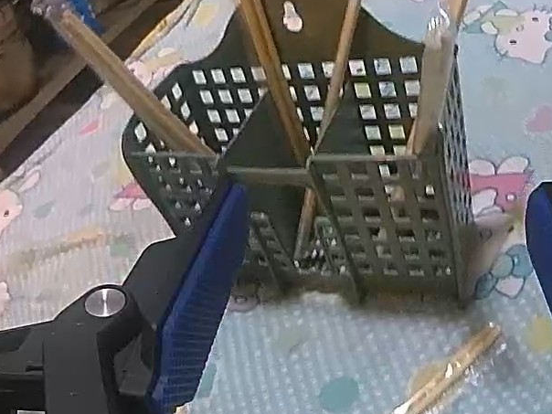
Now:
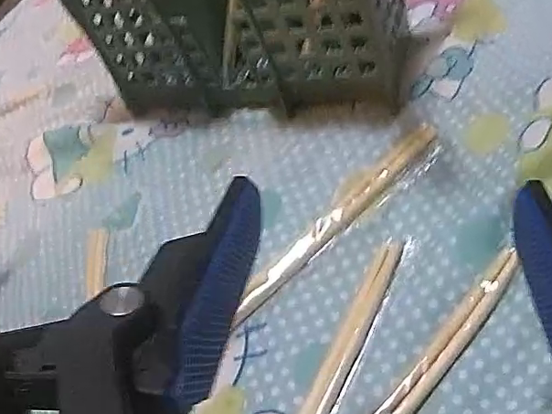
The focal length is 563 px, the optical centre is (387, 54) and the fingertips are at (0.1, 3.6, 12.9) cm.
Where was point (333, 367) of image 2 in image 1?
out of view
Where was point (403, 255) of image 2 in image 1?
out of view
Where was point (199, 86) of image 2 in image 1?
[272, 267]
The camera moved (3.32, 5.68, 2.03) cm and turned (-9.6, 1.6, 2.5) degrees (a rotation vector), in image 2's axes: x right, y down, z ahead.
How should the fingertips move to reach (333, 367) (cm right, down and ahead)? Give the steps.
Same point in image 1: out of view, so can't triangulate
Depth by eye ≈ 18.1 cm
Right of the camera ≈ -2.0 cm
Down from the camera ≈ 11.4 cm
Offset = (right, down, depth) − fingertips = (-2.0, 11.4, 18.1) − (0.1, 3.6, 12.9) = (-2.1, 7.8, 5.2) cm
Between the fingers? no
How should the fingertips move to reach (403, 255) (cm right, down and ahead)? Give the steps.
Same point in image 1: out of view, so can't triangulate
Depth by eye ≈ 21.4 cm
Right of the camera ≈ 0.6 cm
Down from the camera ≈ 8.0 cm
Offset = (right, down, depth) − fingertips = (0.6, 8.0, 21.4) − (0.1, 3.6, 12.9) = (0.5, 4.4, 8.5) cm
Between the fingers? no
